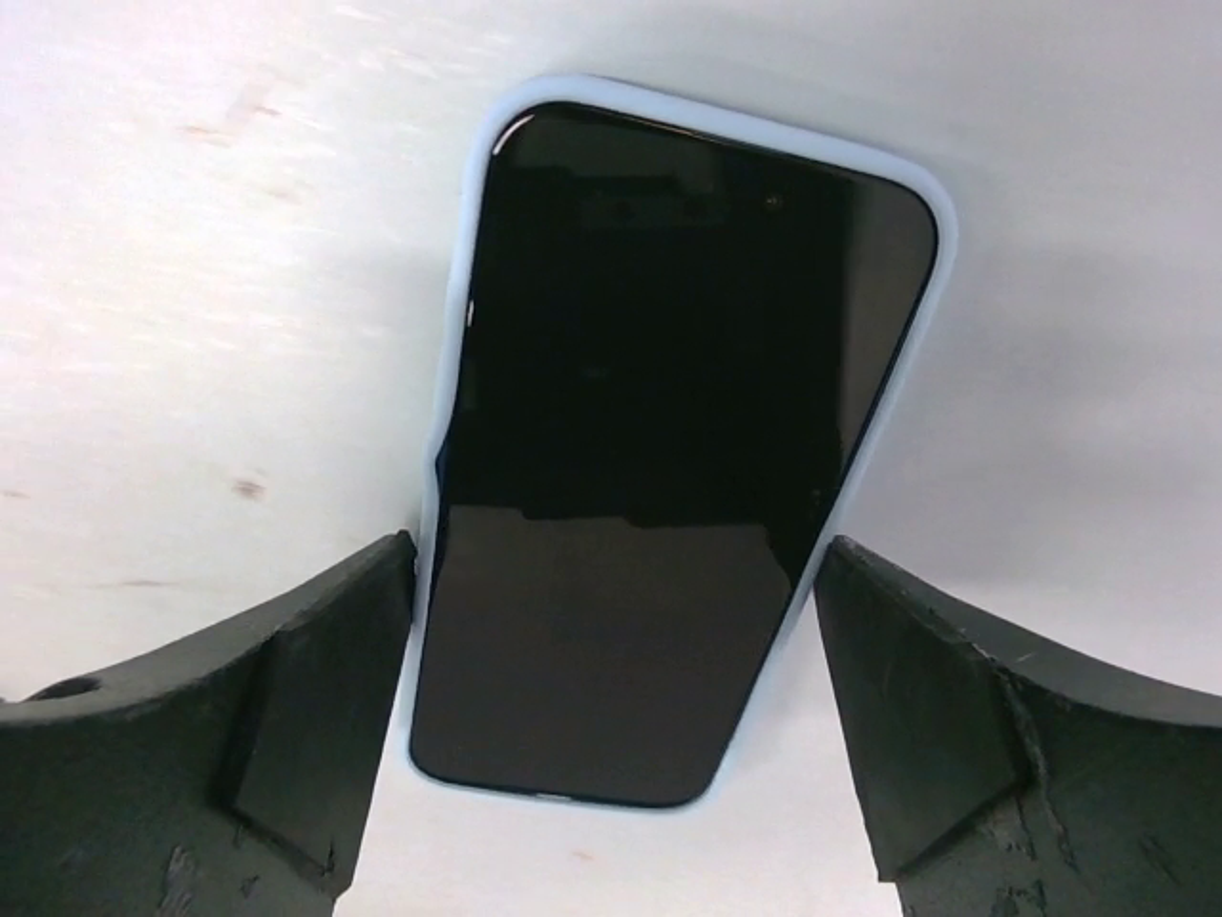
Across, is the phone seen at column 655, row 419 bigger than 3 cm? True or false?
True

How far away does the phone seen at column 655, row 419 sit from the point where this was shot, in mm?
Estimated at 131 mm.

